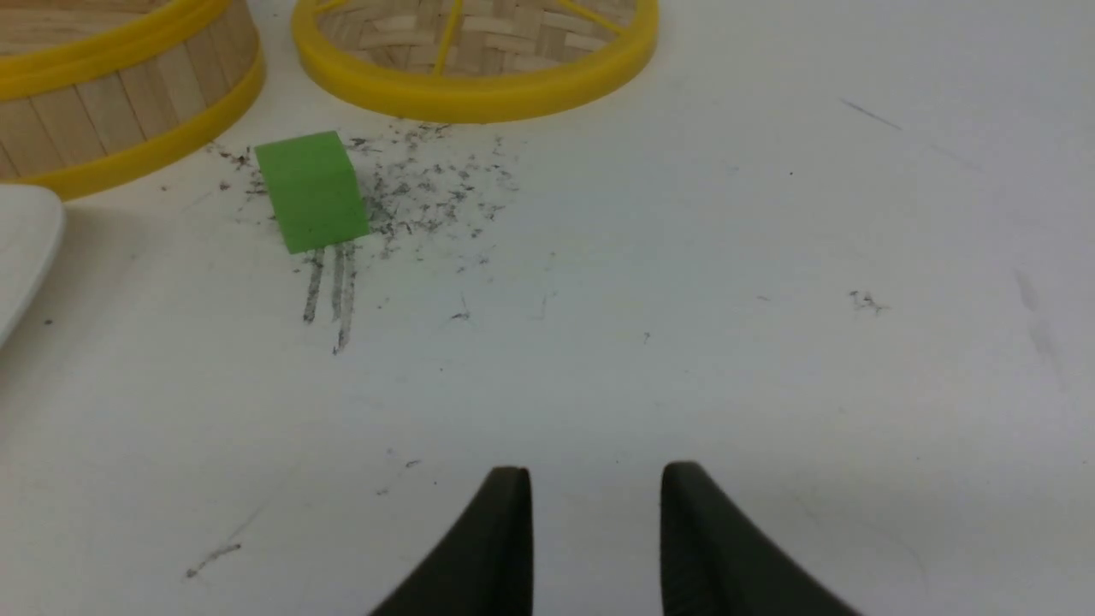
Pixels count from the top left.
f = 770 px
Operator: If I pad the canvas so the basket at (131, 74) ends up centred, which side needs the extra padding, right or left? Answer in JSON.
Robot: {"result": "left"}
Operator: If this photo were printed across a two-page spread, which page would the basket at (131, 74) be on, left or right? Answer in JSON.
Robot: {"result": "left"}
